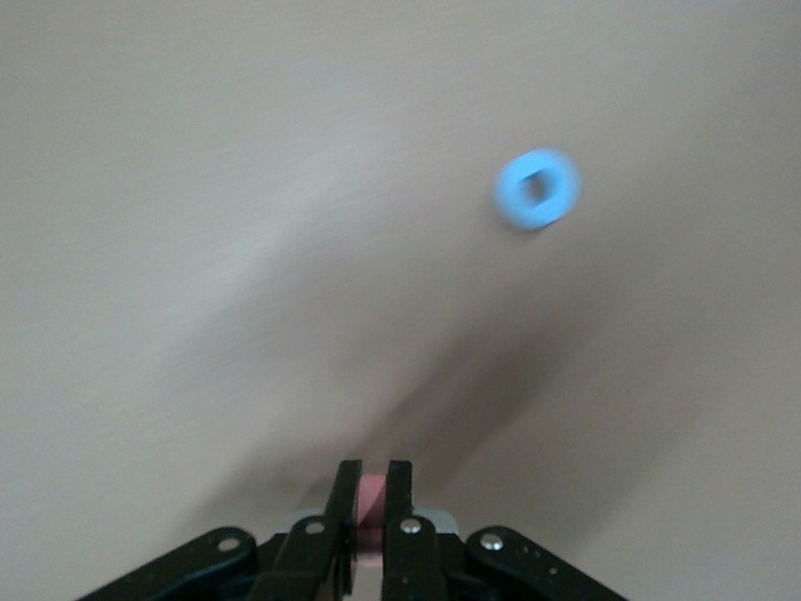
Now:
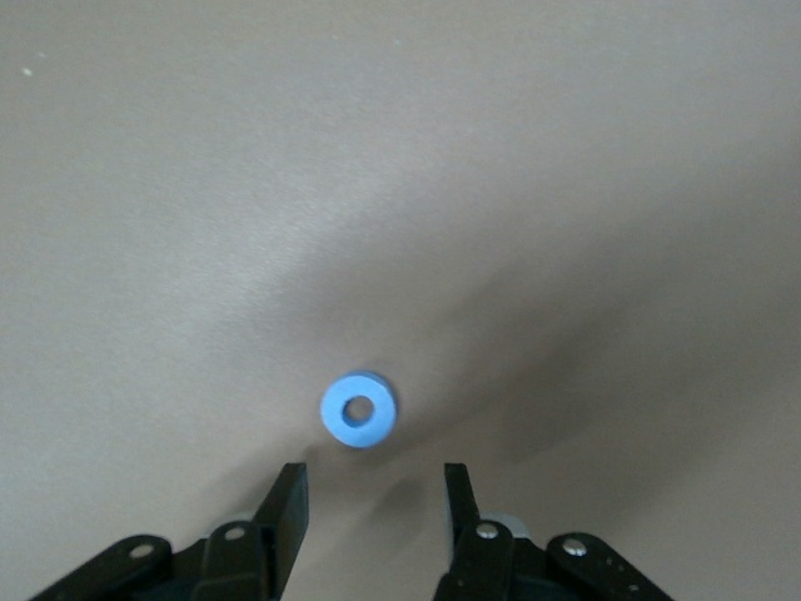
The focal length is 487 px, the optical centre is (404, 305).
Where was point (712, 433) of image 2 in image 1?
out of view
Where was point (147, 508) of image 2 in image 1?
[332, 324]
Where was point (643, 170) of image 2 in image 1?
out of view
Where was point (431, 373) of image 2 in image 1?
[595, 152]
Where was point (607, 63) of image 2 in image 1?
out of view
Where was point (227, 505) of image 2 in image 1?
[413, 309]
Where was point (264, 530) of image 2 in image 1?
on the gripper
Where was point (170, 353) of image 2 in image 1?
[342, 157]
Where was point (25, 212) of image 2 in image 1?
[181, 25]
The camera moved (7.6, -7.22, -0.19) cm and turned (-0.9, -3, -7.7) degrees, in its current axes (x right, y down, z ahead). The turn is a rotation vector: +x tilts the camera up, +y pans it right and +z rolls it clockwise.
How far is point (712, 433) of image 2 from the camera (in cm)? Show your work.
In image 1: out of view, so can't triangulate
Estimated depth ≈ 17.7 cm
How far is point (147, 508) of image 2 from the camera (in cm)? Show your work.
In image 1: (332, 324)
Lens distortion: small
Corrected for the turn = (332, 324) rotated by (0.9, 3, 7.7) degrees = (356, 308)
Parallax in x = 356 − 147 = 209 px
Pixels from centre = 356 − 404 = -48 px
Depth = (focal length × move right − pixels from centre × move ahead) ÷ parallax = (487 × 7.6 − (-48) × (-0.19)) ÷ 209 = (3701.2 − 9.12) ÷ 209 = 3692.08 ÷ 209 = 17.7 cm
